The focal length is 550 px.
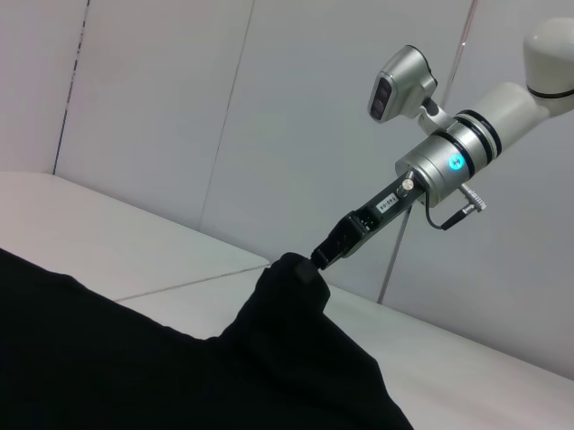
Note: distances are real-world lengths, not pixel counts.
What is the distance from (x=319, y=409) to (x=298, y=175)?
52.7 centimetres

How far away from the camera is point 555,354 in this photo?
2.581ft

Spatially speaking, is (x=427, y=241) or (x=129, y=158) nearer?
(x=427, y=241)

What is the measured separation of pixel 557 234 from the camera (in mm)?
780

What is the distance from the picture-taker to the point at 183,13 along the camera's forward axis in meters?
1.017

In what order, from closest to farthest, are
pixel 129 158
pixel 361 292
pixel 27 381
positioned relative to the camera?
pixel 27 381 → pixel 361 292 → pixel 129 158

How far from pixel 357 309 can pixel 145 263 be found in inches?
12.40

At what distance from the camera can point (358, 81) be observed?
35.12 inches

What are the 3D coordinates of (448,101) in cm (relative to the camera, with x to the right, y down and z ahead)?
(24.2, -17.0, 83.5)

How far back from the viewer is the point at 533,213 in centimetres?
79.1

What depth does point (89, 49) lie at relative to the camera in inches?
43.44

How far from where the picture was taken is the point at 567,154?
77.2 centimetres

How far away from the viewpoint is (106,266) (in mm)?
702

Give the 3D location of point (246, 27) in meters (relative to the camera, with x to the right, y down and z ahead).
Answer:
(-0.071, -0.328, 0.969)

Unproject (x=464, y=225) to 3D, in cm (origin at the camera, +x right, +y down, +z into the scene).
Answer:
(26.5, 1.6, 83.1)

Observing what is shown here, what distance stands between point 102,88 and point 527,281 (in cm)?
84.3

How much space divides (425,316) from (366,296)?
0.314 feet

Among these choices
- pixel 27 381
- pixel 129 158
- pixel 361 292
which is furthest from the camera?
pixel 129 158

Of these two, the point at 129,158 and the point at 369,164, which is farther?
the point at 129,158

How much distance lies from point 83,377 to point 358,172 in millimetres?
578

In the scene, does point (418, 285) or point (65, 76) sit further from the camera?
point (65, 76)

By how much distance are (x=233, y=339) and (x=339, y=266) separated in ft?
1.349

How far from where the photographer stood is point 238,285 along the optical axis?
0.784m
